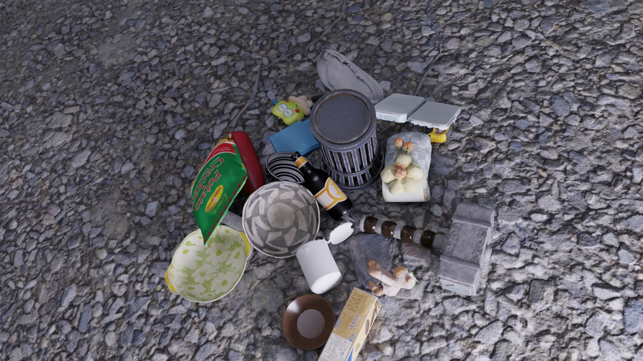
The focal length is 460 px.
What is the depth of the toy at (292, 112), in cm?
125.6
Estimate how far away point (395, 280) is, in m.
0.928
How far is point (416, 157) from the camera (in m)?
1.002
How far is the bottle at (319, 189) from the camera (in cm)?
107.3
